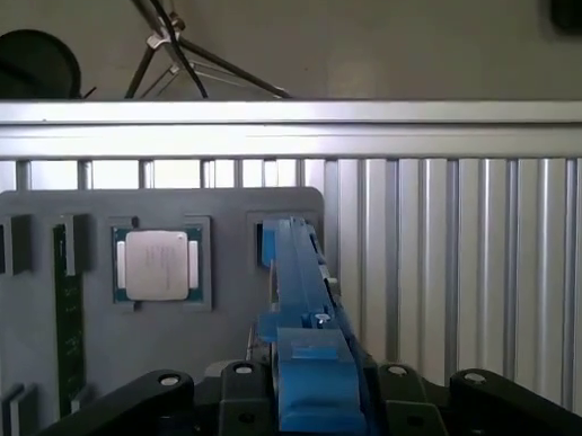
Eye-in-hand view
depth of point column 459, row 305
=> 303mm
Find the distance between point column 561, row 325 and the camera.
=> 309mm
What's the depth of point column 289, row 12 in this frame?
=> 1076mm
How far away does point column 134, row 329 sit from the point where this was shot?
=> 276mm
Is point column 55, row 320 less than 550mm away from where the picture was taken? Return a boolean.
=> True
